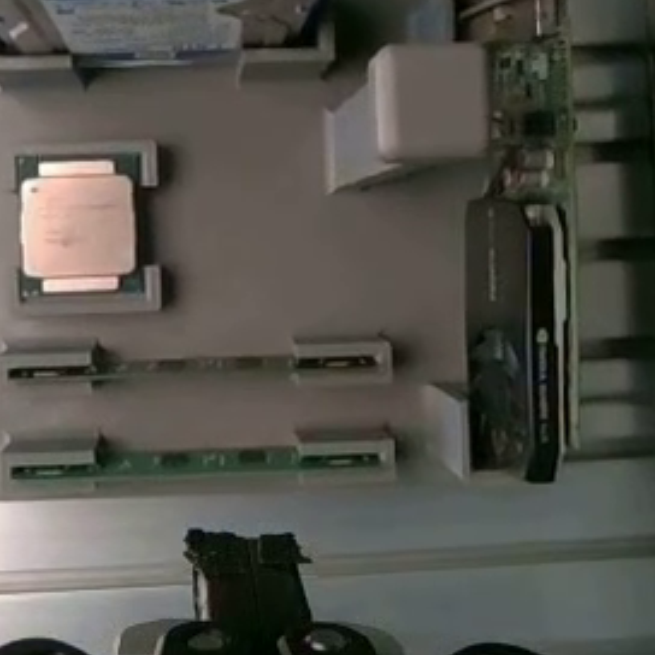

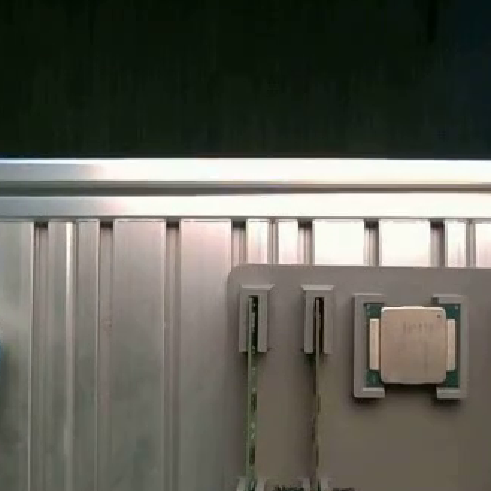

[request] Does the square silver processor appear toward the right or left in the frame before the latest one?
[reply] left
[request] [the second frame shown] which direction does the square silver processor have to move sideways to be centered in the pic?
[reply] left
